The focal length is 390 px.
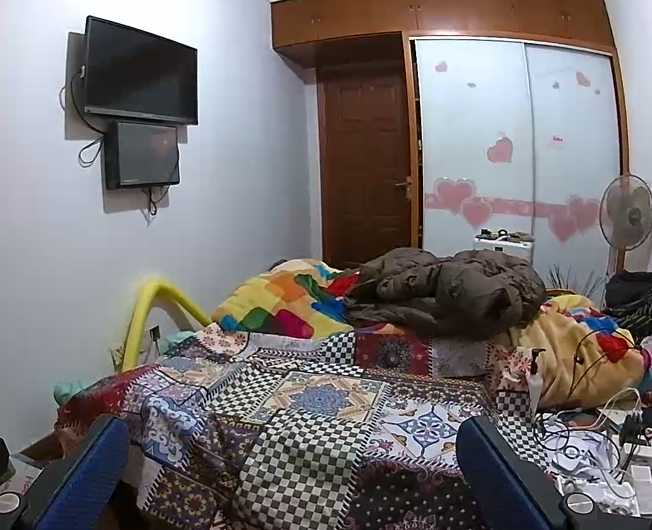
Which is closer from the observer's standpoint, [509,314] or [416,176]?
[509,314]

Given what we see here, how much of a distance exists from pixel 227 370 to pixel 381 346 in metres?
0.402

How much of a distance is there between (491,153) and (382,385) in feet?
6.834

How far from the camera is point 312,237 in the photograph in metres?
3.548

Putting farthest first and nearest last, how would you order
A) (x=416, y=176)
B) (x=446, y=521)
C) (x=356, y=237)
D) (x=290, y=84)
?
(x=356, y=237)
(x=290, y=84)
(x=416, y=176)
(x=446, y=521)

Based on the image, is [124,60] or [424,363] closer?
[424,363]

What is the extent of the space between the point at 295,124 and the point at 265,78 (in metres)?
0.569

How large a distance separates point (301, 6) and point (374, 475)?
306.1cm

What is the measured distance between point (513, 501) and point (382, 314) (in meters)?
0.991

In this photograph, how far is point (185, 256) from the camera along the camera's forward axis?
1.927 metres

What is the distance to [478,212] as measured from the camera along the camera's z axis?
8.068ft

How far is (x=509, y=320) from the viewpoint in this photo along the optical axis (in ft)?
2.867

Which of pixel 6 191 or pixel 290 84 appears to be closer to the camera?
pixel 6 191

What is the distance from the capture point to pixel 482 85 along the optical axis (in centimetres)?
228.7

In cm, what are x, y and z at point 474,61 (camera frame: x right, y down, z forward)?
(102.7, -140.2, 226.3)

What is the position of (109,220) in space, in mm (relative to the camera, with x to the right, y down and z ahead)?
(-893, -207, 1441)

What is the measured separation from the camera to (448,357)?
92.7 centimetres

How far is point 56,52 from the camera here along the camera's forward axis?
1.064m

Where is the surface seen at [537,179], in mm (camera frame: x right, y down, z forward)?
(1414, -596, 2291)

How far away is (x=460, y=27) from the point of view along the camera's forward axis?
7.259 feet

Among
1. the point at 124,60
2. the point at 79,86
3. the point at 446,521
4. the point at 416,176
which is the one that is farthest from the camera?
the point at 416,176

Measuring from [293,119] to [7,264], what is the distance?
8.254 ft

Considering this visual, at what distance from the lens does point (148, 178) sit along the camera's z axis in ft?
5.055
